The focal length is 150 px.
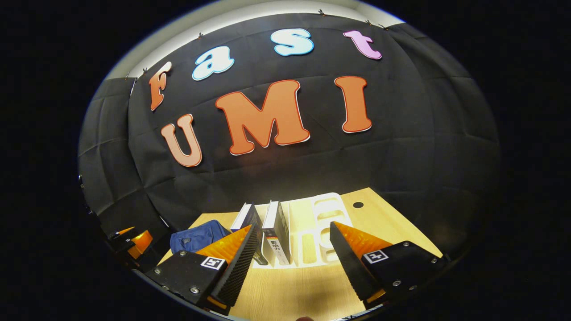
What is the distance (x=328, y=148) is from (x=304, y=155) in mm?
114

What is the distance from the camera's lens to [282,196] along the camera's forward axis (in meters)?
0.740

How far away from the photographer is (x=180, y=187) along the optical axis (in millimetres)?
712

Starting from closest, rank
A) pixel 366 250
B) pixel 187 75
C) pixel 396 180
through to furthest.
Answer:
pixel 366 250
pixel 187 75
pixel 396 180

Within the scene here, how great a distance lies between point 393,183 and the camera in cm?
70.3

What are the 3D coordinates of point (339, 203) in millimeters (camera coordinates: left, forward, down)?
(-179, 443, 150)

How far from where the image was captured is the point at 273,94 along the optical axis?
500 millimetres

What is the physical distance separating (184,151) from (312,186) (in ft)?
2.320

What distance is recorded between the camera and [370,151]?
62.2 centimetres

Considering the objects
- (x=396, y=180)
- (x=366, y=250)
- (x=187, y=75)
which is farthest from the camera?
(x=396, y=180)

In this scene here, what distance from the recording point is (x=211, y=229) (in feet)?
1.690

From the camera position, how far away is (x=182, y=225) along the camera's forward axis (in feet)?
2.286

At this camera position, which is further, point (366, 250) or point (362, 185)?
point (362, 185)

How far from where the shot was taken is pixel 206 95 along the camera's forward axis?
0.490 metres

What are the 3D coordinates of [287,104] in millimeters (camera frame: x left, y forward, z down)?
(-3, 519, -270)

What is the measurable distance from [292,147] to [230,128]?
288 millimetres

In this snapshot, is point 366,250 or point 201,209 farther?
point 201,209

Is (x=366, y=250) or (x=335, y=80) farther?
(x=335, y=80)

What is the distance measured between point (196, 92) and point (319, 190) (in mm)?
826

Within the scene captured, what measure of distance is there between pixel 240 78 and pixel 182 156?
53.9 centimetres

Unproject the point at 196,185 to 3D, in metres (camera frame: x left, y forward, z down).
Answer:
(0.527, 0.707, 0.142)

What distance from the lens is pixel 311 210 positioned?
509 millimetres

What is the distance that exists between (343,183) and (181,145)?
887mm
